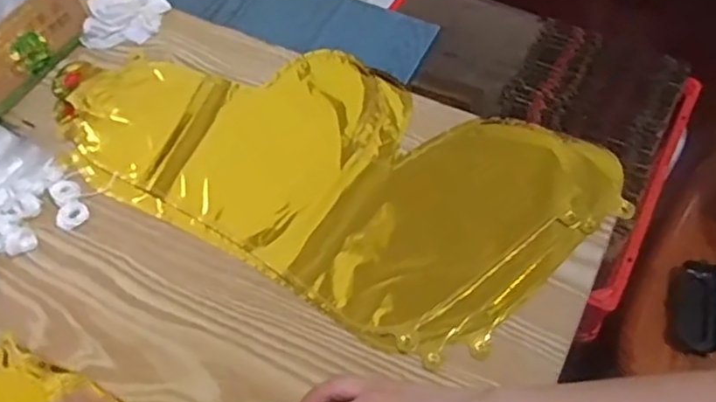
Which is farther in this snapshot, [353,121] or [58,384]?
[353,121]

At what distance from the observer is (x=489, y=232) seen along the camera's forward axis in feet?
1.677

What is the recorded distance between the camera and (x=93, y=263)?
52.6cm

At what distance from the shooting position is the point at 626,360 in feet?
2.583

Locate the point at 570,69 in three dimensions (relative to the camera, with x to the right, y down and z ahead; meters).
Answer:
(0.285, -0.177, 0.863)

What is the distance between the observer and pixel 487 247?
50.7 centimetres

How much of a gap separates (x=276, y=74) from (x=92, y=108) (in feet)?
0.529

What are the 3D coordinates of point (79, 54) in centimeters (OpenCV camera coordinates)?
(-25.6, -13.6, 63.9)

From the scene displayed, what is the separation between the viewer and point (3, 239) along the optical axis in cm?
52.8

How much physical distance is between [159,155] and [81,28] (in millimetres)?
159

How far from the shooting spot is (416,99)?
1.867 feet

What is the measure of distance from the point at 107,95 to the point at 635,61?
630 mm

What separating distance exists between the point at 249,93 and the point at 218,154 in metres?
0.066

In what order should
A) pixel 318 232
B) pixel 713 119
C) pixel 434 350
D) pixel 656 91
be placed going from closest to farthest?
pixel 434 350
pixel 318 232
pixel 656 91
pixel 713 119

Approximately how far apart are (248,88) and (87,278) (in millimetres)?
200

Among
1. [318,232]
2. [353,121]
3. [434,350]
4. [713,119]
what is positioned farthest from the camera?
[713,119]

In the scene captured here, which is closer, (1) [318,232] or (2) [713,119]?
(1) [318,232]

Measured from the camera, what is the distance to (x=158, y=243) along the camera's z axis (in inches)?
20.77

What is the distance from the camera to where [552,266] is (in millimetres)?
481

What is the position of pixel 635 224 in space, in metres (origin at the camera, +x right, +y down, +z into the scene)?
(0.328, 0.027, 0.758)

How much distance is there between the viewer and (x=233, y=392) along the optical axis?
46.4cm

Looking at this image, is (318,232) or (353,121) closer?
(318,232)

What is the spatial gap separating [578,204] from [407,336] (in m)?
0.166
